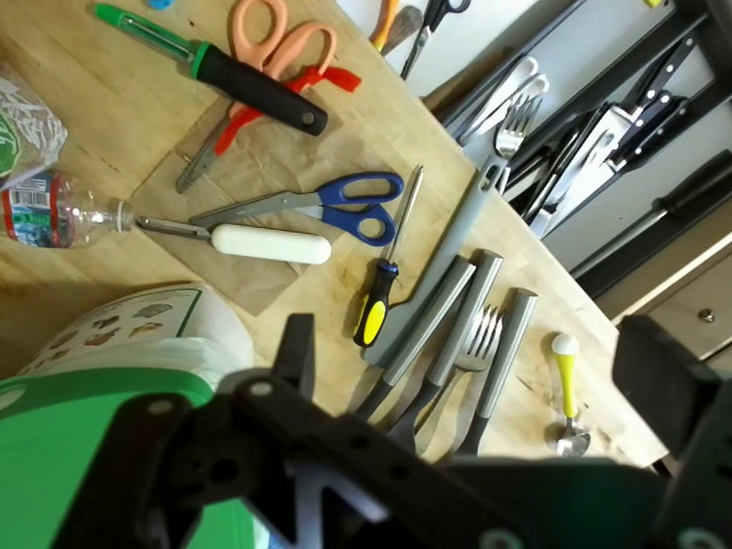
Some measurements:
the screwdriver camera depth	57.0 centimeters
range delta point (x=2, y=512) minus point (x=555, y=496)	30.0 centimeters
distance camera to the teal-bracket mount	no teal-bracket mount in this image
